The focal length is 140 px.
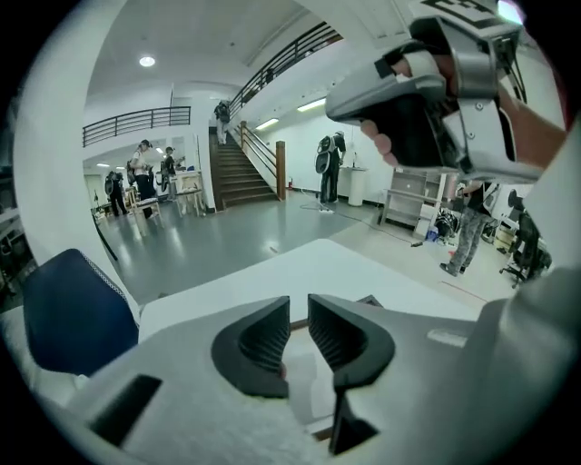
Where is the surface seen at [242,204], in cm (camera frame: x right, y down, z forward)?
(-108.8, -53.1, 269.8)

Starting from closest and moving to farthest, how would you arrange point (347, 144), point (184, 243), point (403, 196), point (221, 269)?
point (221, 269)
point (184, 243)
point (403, 196)
point (347, 144)

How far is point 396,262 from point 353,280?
1.545 metres

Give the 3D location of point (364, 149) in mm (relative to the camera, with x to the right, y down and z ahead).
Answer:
(1520, -1800, 2602)

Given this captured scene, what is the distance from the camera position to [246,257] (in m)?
1.132

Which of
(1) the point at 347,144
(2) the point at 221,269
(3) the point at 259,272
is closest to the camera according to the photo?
(3) the point at 259,272

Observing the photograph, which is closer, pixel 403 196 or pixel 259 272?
pixel 259 272

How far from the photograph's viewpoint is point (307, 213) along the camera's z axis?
2.204 metres

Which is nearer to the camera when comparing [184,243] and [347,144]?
[184,243]

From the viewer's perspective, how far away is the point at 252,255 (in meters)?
1.163

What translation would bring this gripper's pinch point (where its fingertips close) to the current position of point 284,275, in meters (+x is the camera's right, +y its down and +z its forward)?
(-0.037, 0.064, 0.237)

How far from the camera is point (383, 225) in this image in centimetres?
239.6

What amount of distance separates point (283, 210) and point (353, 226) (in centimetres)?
120.1

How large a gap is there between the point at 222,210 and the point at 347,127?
10.825 feet

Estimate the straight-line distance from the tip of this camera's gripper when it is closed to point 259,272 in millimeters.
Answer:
274

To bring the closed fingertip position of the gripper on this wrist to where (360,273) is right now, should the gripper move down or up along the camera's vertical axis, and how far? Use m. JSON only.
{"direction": "down", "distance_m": 0.065}

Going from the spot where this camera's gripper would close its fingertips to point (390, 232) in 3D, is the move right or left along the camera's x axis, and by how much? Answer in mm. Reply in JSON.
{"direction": "right", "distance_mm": 1669}

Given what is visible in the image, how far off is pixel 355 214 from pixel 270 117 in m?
4.358

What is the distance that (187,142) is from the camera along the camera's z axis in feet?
8.895

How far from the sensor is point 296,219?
198.3cm

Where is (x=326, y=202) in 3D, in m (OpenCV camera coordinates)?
(0.663, -0.598, 2.903)

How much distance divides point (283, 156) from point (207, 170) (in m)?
1.590

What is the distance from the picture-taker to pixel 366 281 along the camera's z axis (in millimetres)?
319

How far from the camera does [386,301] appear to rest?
25.2cm

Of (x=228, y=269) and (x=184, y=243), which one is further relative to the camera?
(x=184, y=243)

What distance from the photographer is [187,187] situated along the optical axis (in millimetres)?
2118

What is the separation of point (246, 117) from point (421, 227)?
5472mm
